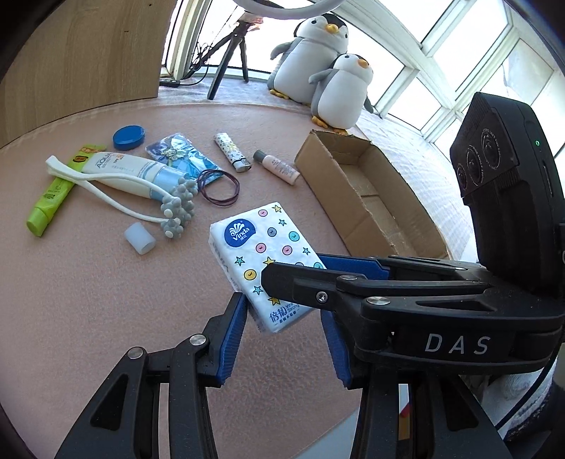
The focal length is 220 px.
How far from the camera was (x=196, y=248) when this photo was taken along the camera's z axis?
201mm

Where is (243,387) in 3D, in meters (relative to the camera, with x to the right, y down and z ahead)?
(-0.034, 0.123, 0.151)

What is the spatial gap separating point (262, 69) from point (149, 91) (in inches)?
14.47

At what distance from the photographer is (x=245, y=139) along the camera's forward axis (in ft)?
1.052

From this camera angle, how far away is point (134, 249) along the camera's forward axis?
173 mm

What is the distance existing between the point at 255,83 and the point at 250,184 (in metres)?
0.432

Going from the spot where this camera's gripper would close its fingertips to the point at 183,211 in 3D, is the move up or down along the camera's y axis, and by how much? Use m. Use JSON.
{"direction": "up", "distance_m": 0.060}

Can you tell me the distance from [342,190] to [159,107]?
1.139ft

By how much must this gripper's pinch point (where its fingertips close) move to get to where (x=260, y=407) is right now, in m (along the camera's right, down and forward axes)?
(-0.020, 0.108, 0.015)

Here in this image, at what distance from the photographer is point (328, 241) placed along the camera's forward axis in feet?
0.899

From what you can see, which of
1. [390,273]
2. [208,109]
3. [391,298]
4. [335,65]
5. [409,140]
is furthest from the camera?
[409,140]

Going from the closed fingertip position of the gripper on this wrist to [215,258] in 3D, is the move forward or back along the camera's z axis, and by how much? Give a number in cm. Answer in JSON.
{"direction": "forward", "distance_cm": 7.3}

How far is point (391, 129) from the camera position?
817 mm

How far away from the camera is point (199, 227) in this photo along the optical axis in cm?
21.4

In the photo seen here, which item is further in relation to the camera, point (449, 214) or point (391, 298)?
point (449, 214)

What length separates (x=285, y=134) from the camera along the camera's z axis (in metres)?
0.375

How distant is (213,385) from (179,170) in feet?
0.710

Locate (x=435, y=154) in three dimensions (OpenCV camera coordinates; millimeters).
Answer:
(1041, -597, 1142)

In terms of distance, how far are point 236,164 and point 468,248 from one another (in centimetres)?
76.6

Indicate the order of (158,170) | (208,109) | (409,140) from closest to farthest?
(158,170)
(208,109)
(409,140)

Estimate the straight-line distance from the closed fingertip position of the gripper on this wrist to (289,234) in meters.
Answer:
0.039

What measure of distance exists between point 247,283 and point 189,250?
0.111 m

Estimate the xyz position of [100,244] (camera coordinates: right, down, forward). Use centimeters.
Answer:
(-18.0, 0.3, 15.8)

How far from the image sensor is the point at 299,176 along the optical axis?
0.321m

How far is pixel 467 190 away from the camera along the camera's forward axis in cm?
8.8

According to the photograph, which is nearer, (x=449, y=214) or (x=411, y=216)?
(x=411, y=216)

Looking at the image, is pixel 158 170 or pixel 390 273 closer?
pixel 390 273
